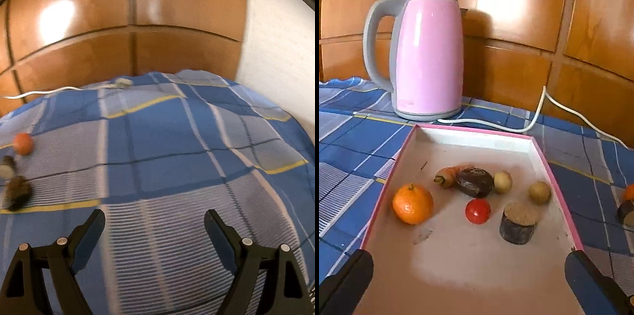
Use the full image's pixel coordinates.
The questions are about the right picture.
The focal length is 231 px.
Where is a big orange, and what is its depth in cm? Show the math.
Position in the image: (412, 203)
Edges: (398, 189), (427, 218)
Size in the image = √((427 − 398)² + (218 − 189)²) = 41 px
Physical size ≈ 3.8 cm
Depth = focal length × physical size ÷ size in the image = 231 × 3.8 ÷ 41 = 21.4 cm
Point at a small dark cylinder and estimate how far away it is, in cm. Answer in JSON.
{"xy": [629, 213], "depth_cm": 24.9}
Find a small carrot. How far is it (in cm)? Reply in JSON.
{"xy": [448, 176], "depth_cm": 25.4}
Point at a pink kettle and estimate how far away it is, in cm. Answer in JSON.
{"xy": [427, 57], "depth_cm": 34.1}
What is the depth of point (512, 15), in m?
0.407
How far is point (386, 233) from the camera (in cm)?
20.3
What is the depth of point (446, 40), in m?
0.337
